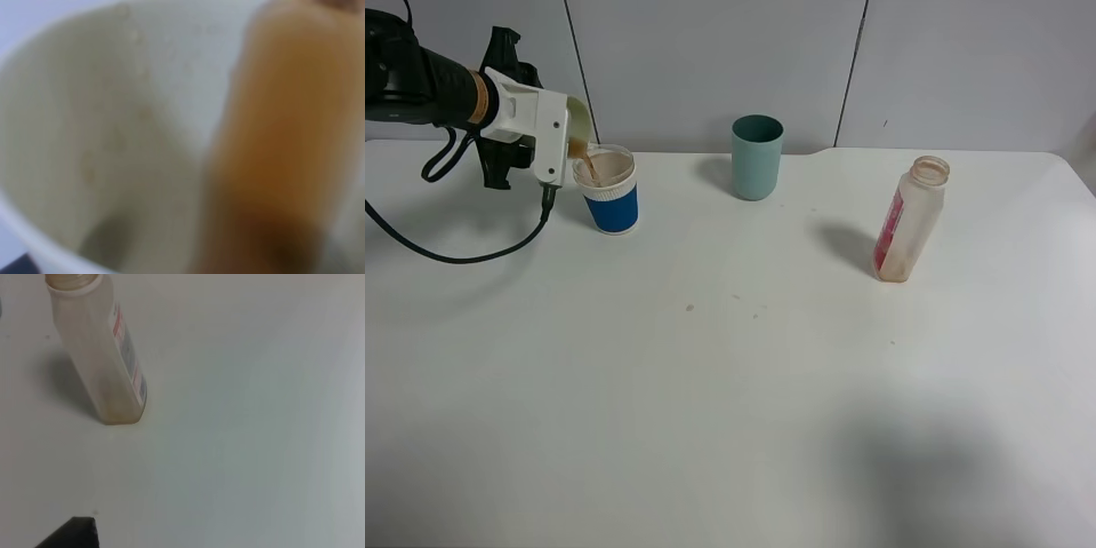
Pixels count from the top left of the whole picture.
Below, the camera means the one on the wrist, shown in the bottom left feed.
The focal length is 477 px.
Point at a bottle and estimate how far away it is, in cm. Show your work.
Location: (98, 343)
Edges: (65, 347), (126, 326)
Size in pixels = √((126 − 65)² + (347 − 326)²) = 65 px
Actual size ≈ 4.8 cm
Depth = focal length × actual size ÷ size in pixels = 477 × 4.8 ÷ 65 = 35.2 cm
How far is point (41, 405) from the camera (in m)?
0.431
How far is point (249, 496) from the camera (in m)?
0.363
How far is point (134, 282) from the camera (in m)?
0.537
